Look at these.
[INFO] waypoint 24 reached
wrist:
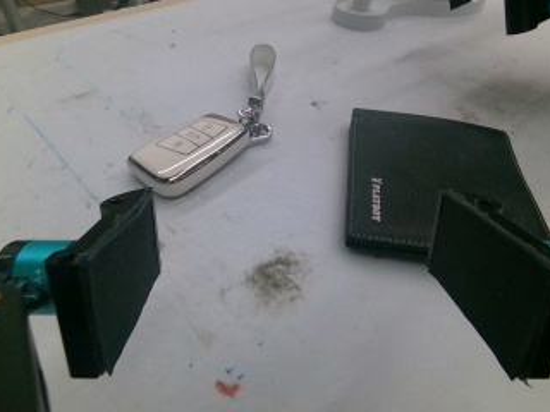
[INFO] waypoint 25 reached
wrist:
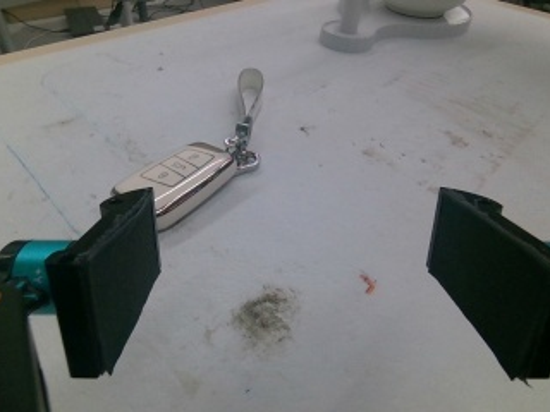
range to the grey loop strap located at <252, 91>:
0.293 m
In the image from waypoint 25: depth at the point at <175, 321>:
0.164 m
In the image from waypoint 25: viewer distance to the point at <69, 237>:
0.193 m
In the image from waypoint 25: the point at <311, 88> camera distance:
0.333 m
